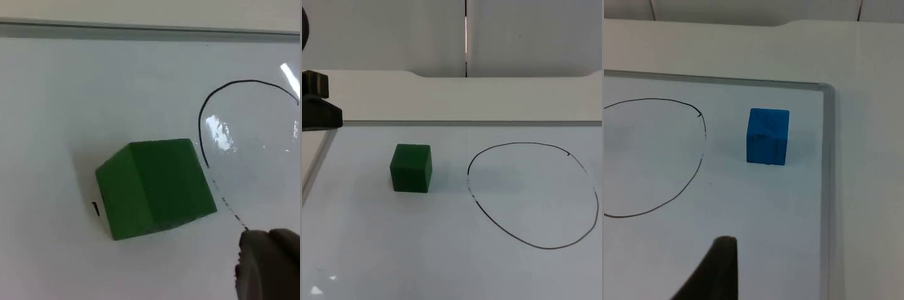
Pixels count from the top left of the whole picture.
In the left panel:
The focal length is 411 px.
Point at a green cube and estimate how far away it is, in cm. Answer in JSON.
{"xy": [155, 187], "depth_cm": 23.5}
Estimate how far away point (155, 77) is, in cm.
35.2
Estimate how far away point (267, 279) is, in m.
0.09
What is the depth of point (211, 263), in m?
0.30
